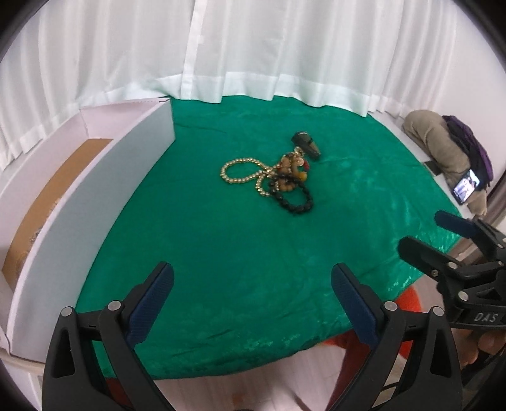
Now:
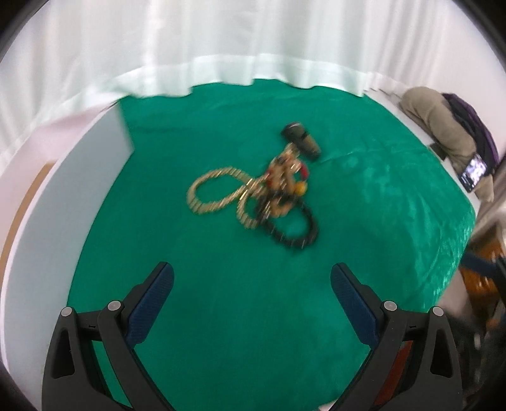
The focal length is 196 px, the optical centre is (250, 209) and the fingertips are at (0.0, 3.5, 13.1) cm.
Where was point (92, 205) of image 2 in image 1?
[136, 178]
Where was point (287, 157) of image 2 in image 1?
[294, 155]
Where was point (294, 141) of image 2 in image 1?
[301, 145]
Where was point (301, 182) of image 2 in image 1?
[303, 172]
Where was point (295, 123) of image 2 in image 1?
[303, 132]
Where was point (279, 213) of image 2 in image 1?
[285, 189]
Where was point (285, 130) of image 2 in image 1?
[295, 136]
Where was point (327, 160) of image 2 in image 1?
[325, 161]
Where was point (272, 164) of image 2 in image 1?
[283, 158]
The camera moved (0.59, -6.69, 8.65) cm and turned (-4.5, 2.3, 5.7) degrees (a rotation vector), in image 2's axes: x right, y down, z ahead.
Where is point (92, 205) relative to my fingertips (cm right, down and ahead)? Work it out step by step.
In image 1: (136, 178)
Lens distortion: too large to triangulate
Depth by eye ≈ 20.0 cm
Right of the camera ≈ -21.4 cm
Down from the camera ≈ -0.5 cm
Offset = (right, down, depth) − fingertips = (-21.4, -0.5, 20.0) − (0.0, 3.5, 13.1) = (-21.4, -4.0, 6.9) cm
Between the fingers? no
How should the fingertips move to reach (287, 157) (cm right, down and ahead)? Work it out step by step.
In image 1: (294, 155)
Lens distortion: too large to triangulate
Depth by eye ≈ 27.1 cm
Right of the camera ≈ 5.2 cm
Down from the camera ≈ -7.5 cm
Offset = (right, down, depth) − fingertips = (5.2, -7.5, 27.1) − (0.0, 3.5, 13.1) = (5.2, -11.0, 14.0) cm
Between the fingers? no
